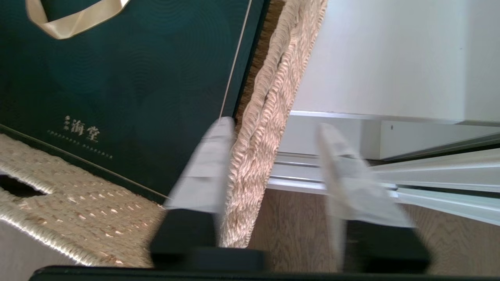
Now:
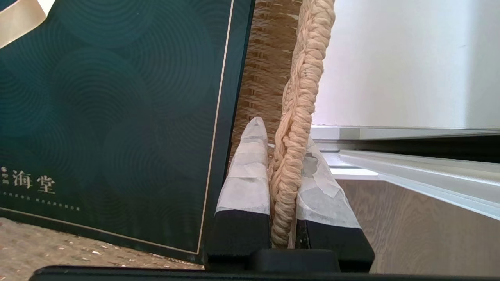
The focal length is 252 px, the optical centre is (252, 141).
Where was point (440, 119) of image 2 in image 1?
[435, 110]
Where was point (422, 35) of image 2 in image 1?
[419, 39]
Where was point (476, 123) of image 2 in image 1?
[470, 115]
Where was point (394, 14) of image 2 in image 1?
[393, 22]
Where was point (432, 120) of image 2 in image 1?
[428, 110]
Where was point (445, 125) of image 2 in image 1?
[441, 116]
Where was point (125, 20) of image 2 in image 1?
[173, 19]
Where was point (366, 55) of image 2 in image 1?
[368, 54]
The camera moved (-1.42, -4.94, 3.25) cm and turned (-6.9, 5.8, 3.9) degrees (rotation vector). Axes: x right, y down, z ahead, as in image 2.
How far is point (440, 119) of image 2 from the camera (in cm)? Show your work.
Match in image 1: (435, 110)
Lens distortion: small
With the camera's turn undone = (435, 110) rotated by (6.9, -5.8, -3.9) degrees = (399, 70)
Shift in y = 70 − 119 = -49 px
Pixels from centre = 70 − 141 = -71 px
Depth = (focal length × move down − pixels from centre × move ahead) / shift = (252 × (-4.94) − (-71) × 3.25) / (-49) = (-1244.88 − (-230.75)) / (-49) = -1014.13 / (-49) = 20.7 cm
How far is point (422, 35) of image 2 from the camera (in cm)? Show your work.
Match in image 1: (419, 39)
Lens distortion: small
With the camera's turn undone = (419, 39) rotated by (6.9, -5.8, -3.9) degrees = (385, -1)
Shift in x = 385 − 422 = -37 px
Pixels from centre = 385 − 252 = 133 px
Depth = (focal length × move right − pixels from centre × move ahead) / shift = (252 × (-1.42) − 133 × 3.25) / (-37) = (-357.84 − 432.25) / (-37) = -790.09 / (-37) = 21.4 cm
